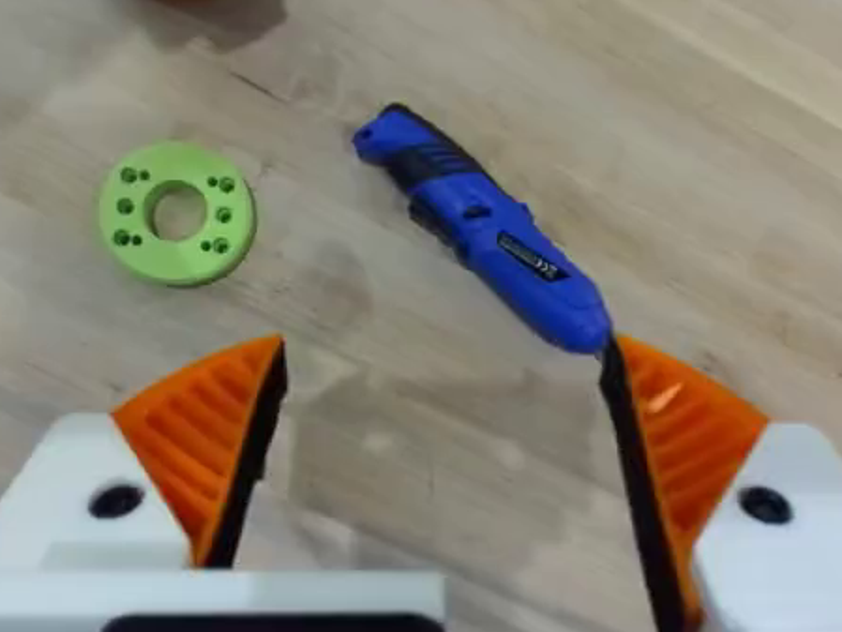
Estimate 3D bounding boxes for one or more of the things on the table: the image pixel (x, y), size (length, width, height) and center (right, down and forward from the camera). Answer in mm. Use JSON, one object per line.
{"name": "green plastic ring", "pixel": [128, 197], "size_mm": [90, 84, 20], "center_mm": [-148, -61, 423]}
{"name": "blue utility knife", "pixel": [449, 192], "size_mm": [197, 49, 44], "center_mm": [41, -51, 437]}

